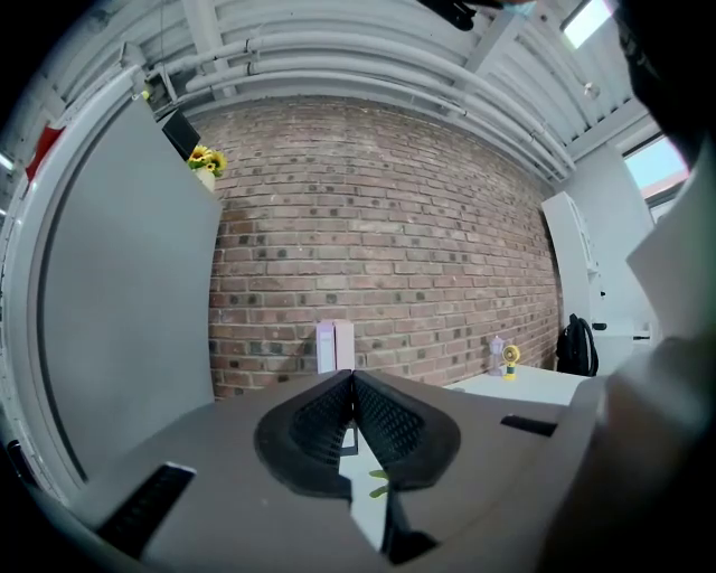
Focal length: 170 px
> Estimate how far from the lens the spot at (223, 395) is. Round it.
0.49 m
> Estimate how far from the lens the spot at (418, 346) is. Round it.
0.65 m
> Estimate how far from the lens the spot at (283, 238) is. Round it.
0.62 m
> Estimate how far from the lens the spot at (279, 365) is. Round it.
0.55 m
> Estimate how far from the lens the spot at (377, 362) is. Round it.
0.62 m
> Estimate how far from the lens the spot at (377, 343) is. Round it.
0.63 m
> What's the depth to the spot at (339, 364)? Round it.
0.35 m
